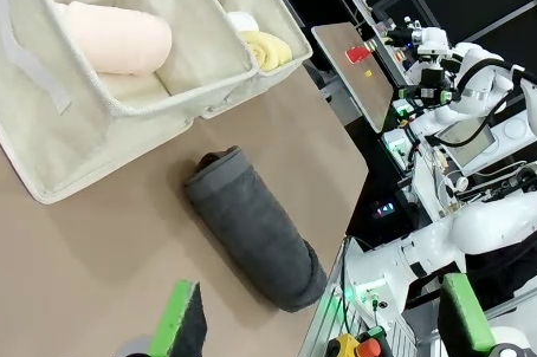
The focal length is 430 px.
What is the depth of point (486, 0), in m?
4.070
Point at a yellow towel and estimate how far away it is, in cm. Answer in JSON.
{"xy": [271, 51], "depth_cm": 60.1}
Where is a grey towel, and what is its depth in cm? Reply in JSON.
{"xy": [256, 245], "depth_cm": 47.5}
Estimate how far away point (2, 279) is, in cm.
25.7
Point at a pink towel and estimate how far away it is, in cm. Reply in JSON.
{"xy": [117, 39], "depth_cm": 41.5}
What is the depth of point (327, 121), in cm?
106.0
